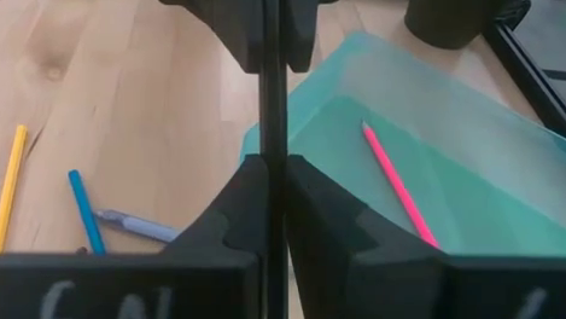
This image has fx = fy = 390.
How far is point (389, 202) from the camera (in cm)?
31.7
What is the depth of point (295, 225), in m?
0.09
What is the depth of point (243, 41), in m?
0.10
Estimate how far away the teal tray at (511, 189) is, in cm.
31.5
